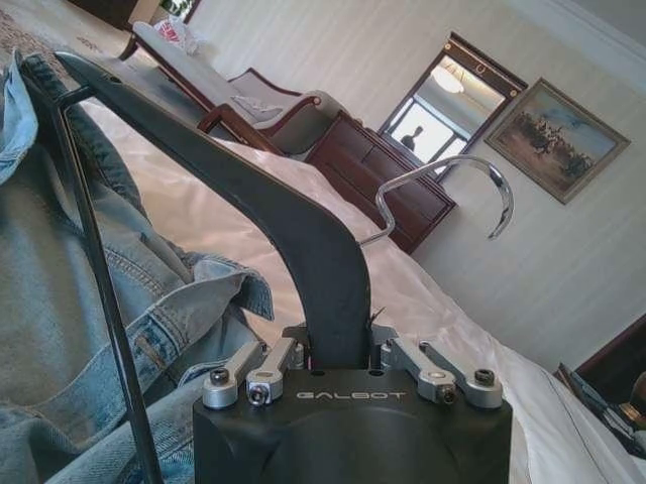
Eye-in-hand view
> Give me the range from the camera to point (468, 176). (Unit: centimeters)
328.3 cm
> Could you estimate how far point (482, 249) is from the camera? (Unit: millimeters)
3297 mm
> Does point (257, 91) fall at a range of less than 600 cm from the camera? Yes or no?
Yes
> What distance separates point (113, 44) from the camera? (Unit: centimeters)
369.8 cm
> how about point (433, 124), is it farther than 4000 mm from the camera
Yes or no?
No
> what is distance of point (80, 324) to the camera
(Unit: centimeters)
35.7 cm
